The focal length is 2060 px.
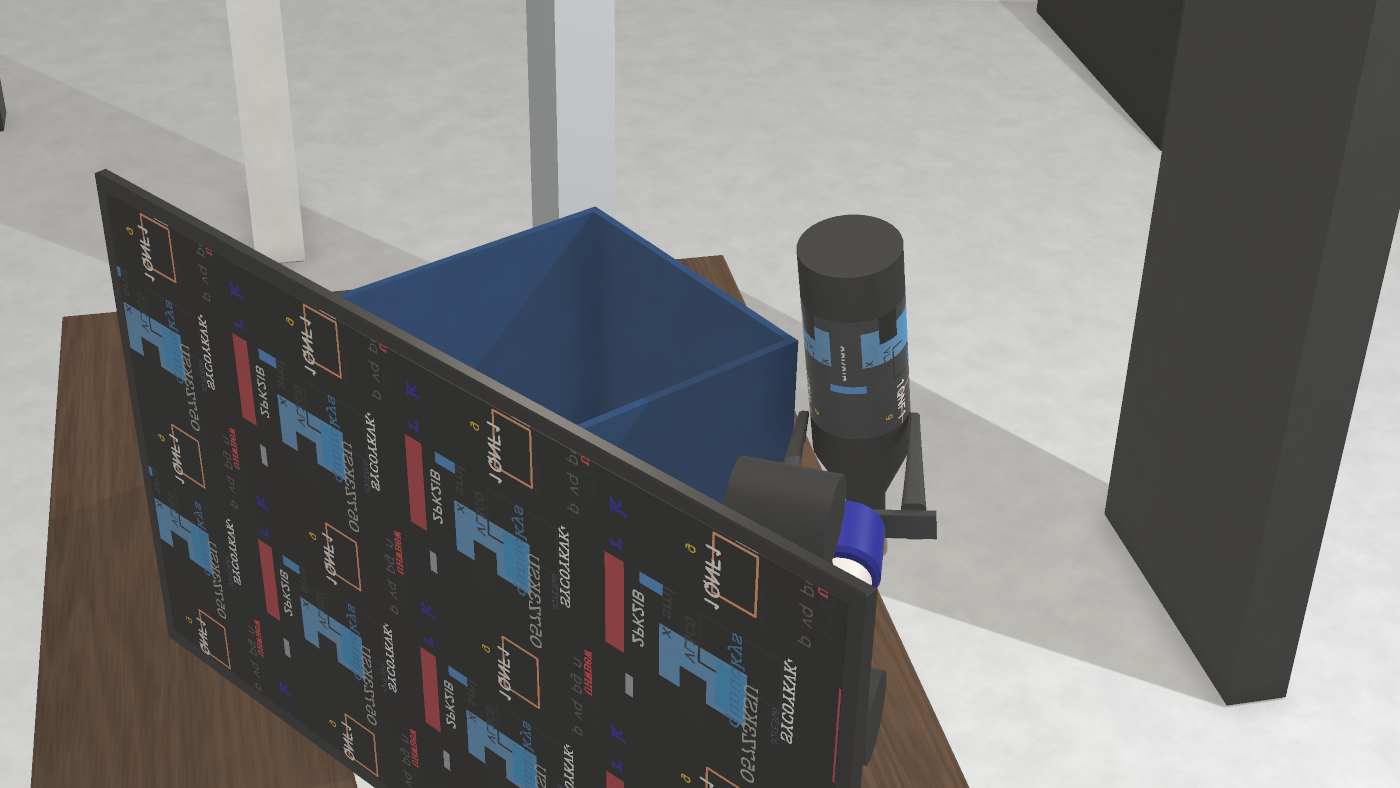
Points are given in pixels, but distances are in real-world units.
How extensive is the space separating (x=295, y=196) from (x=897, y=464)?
2.360 metres

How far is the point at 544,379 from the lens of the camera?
1.749 meters

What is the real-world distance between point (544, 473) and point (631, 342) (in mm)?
725

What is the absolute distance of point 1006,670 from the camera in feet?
9.435

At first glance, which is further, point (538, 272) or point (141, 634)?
point (538, 272)

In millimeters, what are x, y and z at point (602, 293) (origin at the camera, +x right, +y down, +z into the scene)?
(-82, -84, 1729)

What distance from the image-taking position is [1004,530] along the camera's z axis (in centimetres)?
314.5

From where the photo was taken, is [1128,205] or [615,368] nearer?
[615,368]

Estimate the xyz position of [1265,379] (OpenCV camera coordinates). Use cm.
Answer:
(71.5, -1.8, 260.4)

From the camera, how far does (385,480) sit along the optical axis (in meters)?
1.101

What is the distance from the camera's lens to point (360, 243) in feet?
12.624

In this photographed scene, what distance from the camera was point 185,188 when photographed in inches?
158.10

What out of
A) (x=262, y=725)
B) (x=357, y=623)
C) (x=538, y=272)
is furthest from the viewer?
(x=538, y=272)

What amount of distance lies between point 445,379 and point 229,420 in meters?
0.224

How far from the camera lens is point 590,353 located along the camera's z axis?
1769 mm

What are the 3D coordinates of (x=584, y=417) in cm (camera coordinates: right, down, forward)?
(-10.1, 2.1, 180.1)

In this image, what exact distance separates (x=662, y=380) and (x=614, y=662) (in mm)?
690

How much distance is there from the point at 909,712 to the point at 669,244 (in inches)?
94.82

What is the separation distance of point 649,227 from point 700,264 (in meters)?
1.861

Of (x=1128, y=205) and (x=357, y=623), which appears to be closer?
(x=357, y=623)

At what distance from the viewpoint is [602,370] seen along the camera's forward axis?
177.2 cm

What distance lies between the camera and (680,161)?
4.151 m

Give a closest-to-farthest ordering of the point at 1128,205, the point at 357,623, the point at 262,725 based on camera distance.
the point at 357,623
the point at 262,725
the point at 1128,205
